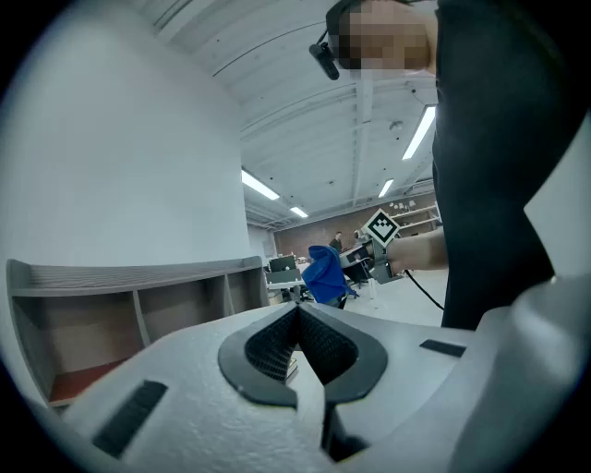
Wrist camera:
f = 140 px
estimated depth of the spot at (213, 236) = 0.62 metres
distance camera to the spot at (182, 290) = 0.42 metres
estimated 3D distance, the spot at (352, 170) to the spot at (408, 201) = 3.09 metres
estimated depth of the spot at (275, 166) = 2.38 metres
the spot at (408, 201)/the spot at (352, 170) closer to camera = the spot at (352, 170)
